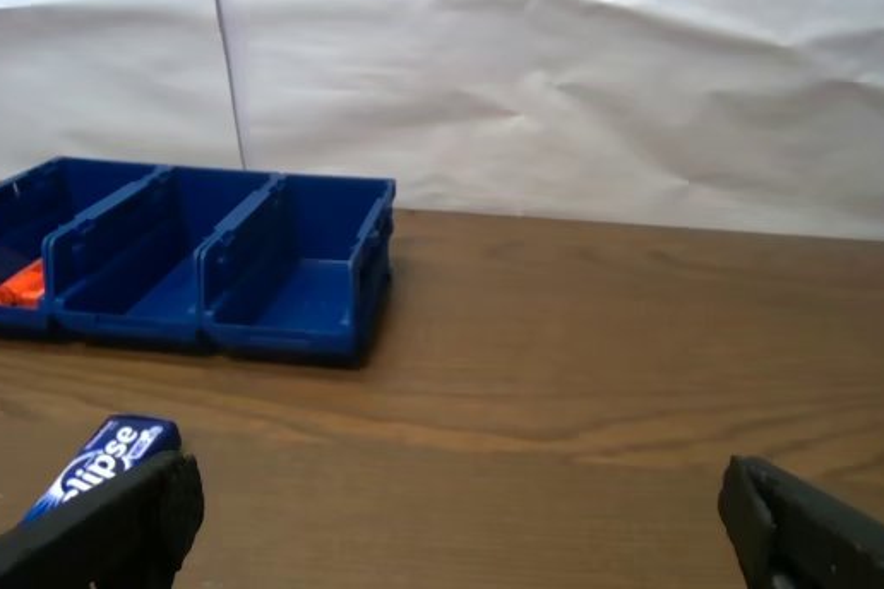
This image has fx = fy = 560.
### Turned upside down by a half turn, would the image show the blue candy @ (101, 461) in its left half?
no

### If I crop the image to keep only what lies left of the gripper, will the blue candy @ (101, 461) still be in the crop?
yes

